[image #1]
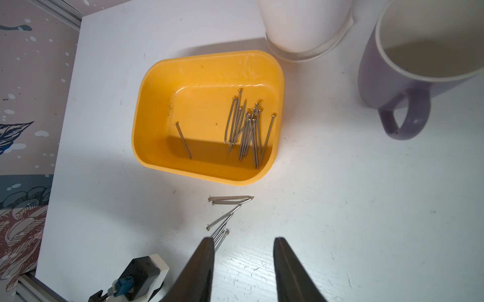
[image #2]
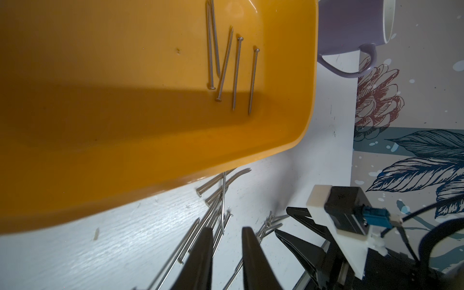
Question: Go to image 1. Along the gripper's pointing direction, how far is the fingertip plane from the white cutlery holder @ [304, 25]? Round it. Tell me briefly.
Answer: Roughly 7 inches ahead of the tips.

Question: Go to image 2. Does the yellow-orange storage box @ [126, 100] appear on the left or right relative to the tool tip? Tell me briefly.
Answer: Left, I think.

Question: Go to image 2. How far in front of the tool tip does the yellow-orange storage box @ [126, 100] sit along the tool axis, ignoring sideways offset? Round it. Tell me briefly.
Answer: About 2 inches.

